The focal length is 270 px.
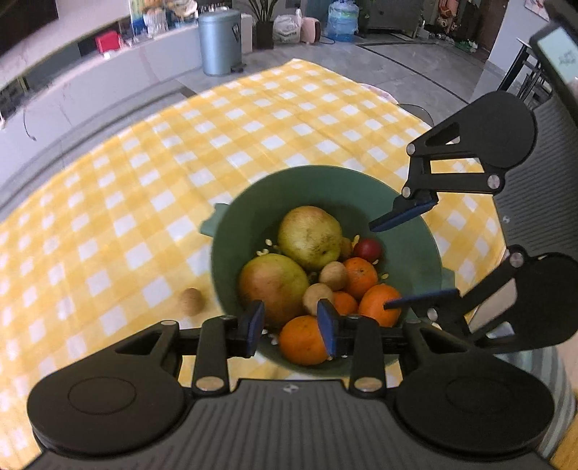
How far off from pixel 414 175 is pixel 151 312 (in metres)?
0.269

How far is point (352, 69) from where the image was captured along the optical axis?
4.978 feet

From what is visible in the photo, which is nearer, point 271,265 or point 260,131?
point 271,265

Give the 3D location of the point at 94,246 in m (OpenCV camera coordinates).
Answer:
(-0.254, 0.007, 0.282)

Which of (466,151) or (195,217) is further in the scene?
(195,217)

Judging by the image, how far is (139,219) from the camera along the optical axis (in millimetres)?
308

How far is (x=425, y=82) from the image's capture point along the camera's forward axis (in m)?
1.571

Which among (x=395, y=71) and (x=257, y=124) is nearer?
(x=257, y=124)

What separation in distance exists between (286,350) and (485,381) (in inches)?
6.28

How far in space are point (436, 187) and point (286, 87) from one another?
47.0cm

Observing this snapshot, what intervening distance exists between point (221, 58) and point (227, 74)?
116 mm

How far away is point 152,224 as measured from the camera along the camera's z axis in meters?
0.305

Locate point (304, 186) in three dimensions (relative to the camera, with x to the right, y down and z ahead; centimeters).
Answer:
(1.4, -5.5, 26.8)

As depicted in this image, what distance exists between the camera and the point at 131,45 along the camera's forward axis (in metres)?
1.020

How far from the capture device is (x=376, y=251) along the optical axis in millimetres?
275

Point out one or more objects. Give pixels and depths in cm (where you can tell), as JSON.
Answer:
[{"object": "small brown fruit", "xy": [316, 298]}, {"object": "checked cloth", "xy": [145, 181], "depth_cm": 34.1}, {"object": "green bowl", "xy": [415, 250], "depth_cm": 24.0}]

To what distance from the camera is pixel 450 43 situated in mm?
2840

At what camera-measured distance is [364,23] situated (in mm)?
1890
